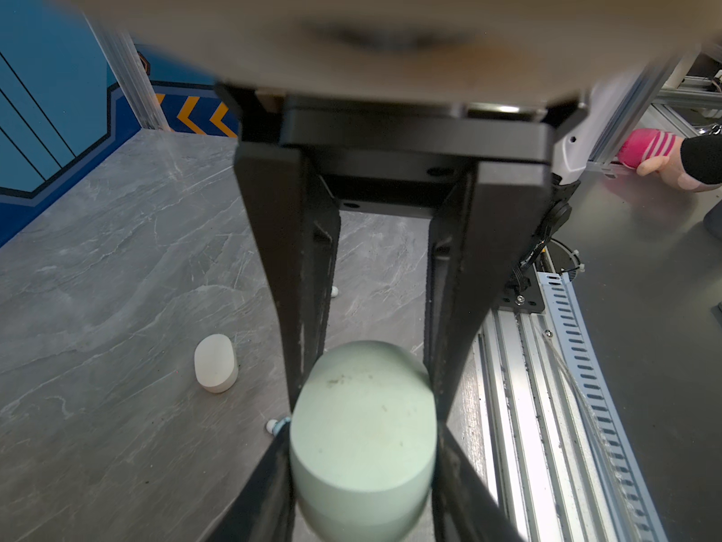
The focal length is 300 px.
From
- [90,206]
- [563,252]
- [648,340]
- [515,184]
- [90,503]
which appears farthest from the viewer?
[90,206]

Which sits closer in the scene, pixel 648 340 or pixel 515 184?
pixel 515 184

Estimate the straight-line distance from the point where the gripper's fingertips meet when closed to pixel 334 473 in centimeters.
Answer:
2.7

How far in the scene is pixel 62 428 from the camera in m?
0.316

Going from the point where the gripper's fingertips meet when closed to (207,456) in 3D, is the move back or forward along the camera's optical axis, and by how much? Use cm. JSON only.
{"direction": "forward", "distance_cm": 20.8}

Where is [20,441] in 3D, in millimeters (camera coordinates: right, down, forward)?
(-339, 159, 308)

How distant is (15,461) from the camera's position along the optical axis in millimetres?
298

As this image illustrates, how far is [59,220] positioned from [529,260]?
0.747m

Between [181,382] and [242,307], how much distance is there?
0.341 feet

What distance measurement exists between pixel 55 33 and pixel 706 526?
3.519ft

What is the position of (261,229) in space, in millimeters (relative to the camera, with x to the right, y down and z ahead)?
(-28, -11, 86)

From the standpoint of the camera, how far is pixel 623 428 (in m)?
0.326

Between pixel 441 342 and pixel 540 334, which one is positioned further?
pixel 540 334

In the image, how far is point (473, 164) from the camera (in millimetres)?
75

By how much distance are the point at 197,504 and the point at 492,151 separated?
0.355m

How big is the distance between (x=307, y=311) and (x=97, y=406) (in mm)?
372

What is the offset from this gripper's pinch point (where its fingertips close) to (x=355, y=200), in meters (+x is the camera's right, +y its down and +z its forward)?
(-0.002, -0.076, 0.028)

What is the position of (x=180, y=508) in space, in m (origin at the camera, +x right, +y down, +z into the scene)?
(-0.162, 0.200, 0.278)

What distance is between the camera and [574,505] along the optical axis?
0.287 m

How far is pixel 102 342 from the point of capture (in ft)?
1.226

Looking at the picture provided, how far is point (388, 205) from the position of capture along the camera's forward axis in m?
0.123

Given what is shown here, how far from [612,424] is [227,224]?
570mm

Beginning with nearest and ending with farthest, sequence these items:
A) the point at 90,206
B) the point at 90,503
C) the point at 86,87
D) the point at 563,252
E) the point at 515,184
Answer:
the point at 515,184
the point at 90,503
the point at 563,252
the point at 90,206
the point at 86,87

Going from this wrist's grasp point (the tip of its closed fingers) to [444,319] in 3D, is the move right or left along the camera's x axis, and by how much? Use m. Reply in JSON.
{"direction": "right", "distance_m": 0.024}

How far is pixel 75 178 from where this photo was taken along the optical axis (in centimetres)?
58.8

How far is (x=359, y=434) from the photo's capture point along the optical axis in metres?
0.077

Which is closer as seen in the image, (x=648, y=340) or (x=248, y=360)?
(x=248, y=360)
